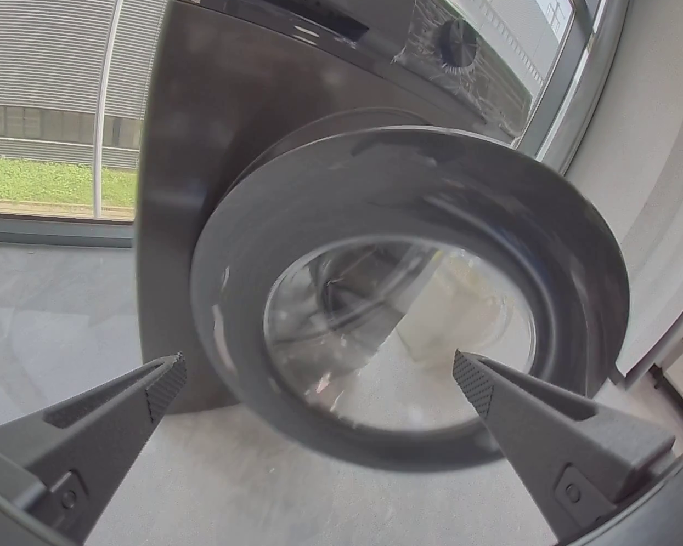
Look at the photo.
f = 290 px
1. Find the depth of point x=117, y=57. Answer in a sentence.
The z-distance from the camera to point x=117, y=57 is 47.0 cm.
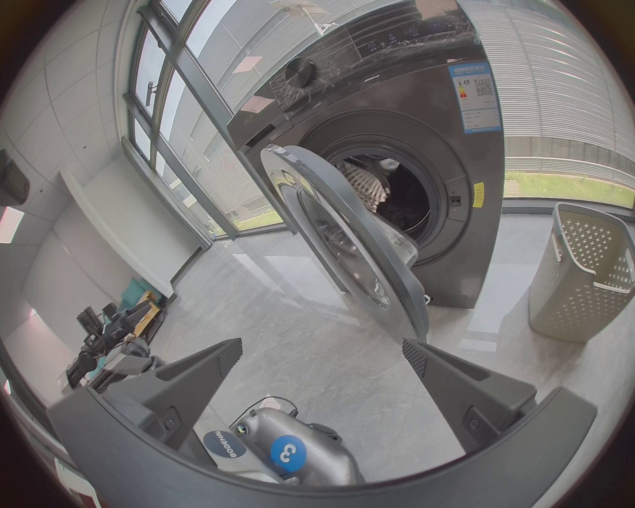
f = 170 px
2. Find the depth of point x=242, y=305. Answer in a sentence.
The z-distance from the camera to point x=242, y=305 is 121.5 cm.
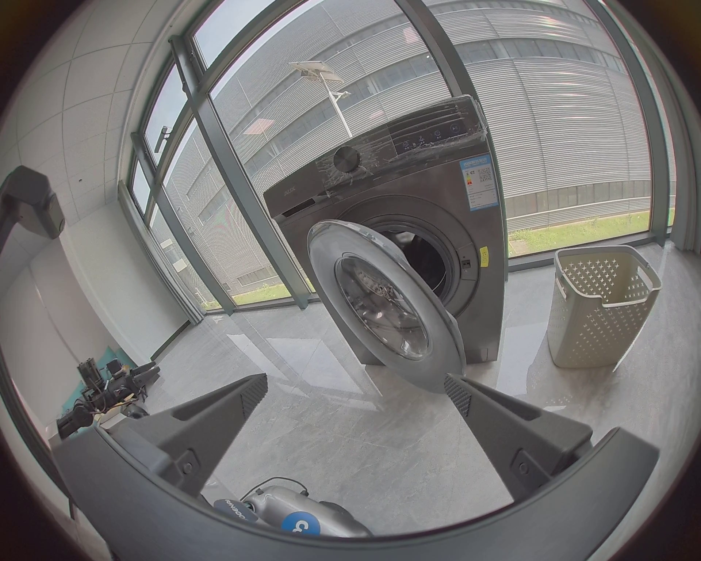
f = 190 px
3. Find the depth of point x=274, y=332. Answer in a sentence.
The z-distance from the camera to point x=274, y=332 is 149.5 cm.
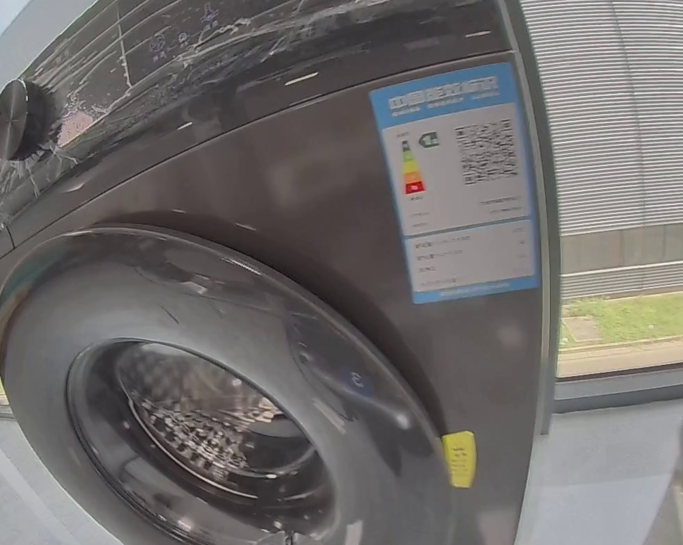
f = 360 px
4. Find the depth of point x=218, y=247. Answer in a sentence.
The z-distance from the camera to point x=218, y=247 is 20.2 cm.
